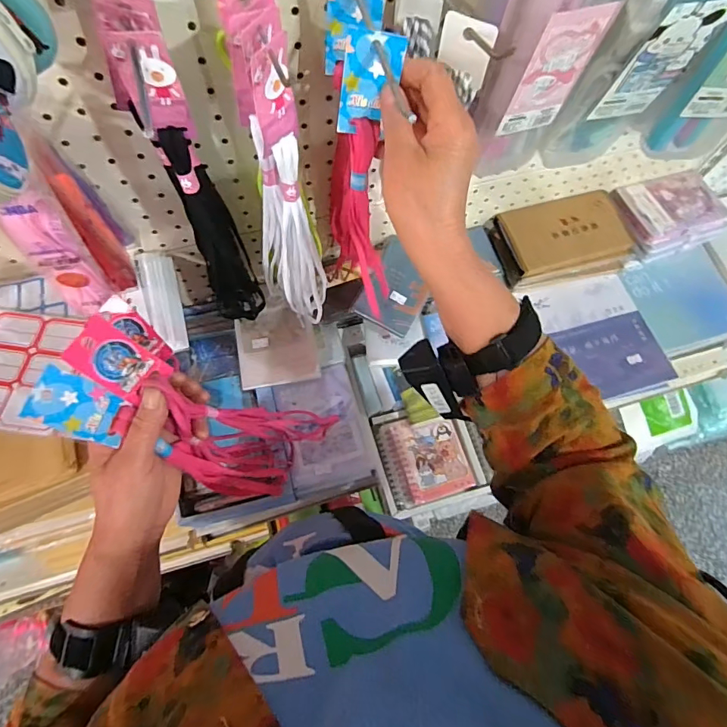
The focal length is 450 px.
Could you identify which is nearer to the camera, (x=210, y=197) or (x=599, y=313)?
(x=210, y=197)

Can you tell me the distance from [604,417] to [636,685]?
7.15 inches

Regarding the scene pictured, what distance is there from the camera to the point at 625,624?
8.95 inches

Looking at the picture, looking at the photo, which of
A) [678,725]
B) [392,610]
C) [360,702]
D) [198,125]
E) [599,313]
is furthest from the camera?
[599,313]

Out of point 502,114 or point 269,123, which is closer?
point 269,123

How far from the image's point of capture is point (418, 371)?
1.128 feet

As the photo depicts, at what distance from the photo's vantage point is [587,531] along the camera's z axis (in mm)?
286

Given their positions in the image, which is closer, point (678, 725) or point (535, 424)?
point (678, 725)

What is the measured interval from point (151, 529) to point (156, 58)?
0.330m

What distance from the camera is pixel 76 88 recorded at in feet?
1.084

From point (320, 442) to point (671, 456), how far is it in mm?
1387

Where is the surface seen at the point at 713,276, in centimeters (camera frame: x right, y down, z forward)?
(55.8, -13.8, 71.4)

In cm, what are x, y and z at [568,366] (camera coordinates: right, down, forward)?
(15.5, 0.3, 33.9)

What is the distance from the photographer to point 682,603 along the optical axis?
0.235 meters

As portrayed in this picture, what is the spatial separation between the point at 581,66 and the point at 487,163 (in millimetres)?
107

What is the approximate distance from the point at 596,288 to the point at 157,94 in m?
0.618

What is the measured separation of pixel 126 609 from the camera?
34.6 centimetres

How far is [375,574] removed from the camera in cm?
31.7

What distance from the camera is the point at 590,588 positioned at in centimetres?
25.1

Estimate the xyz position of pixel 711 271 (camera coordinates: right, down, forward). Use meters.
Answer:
(0.555, -0.147, 0.714)

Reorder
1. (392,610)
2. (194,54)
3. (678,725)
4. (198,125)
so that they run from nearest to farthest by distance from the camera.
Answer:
(678,725) < (392,610) < (194,54) < (198,125)

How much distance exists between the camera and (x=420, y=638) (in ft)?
0.858

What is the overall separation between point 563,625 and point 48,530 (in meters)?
0.557
